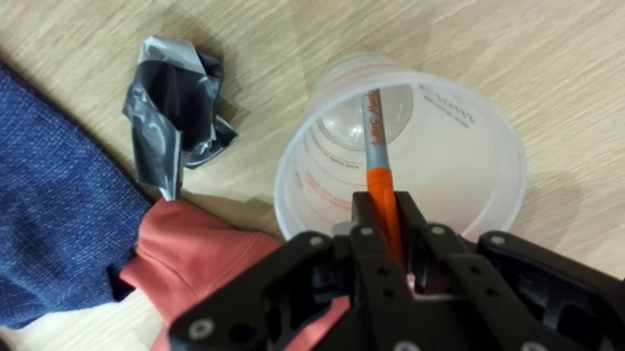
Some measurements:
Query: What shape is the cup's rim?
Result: The cup's rim is round.
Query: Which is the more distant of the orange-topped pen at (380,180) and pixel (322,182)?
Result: Of the orange-topped pen at (380,180) and pixel (322,182), the one farther from the camera is pixel (322,182).
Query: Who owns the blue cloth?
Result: I can't tell from the photo who owns the blue cloth.
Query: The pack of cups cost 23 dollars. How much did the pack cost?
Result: 23 dollars
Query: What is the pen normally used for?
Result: Writing or marking
